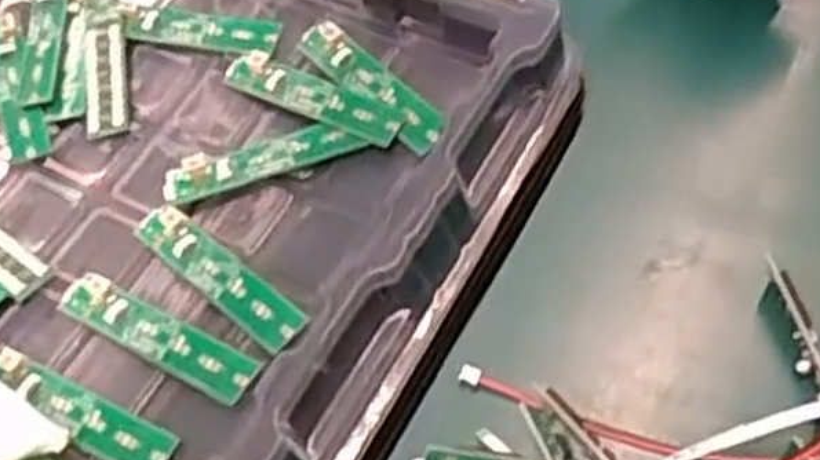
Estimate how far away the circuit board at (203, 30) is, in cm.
45.2
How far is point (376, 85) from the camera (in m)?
0.414
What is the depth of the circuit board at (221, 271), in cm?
37.7
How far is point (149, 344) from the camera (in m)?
0.364
